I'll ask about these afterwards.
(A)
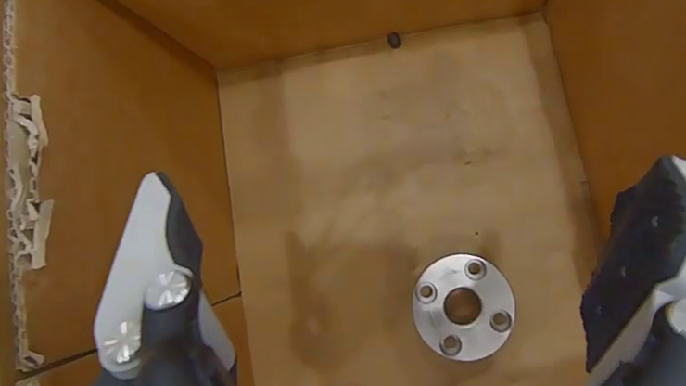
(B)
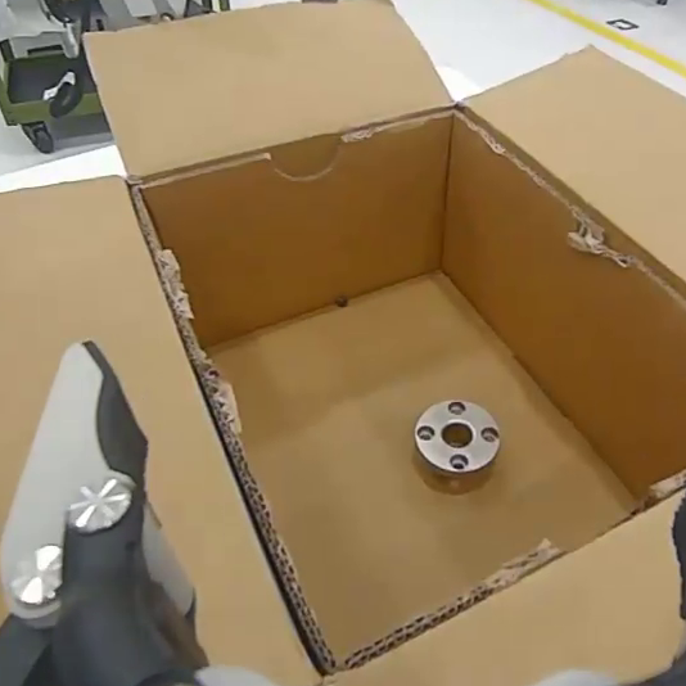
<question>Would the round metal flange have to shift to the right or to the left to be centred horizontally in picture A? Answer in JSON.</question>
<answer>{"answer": "left"}</answer>
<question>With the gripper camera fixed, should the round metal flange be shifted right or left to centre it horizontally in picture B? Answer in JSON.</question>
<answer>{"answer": "left"}</answer>
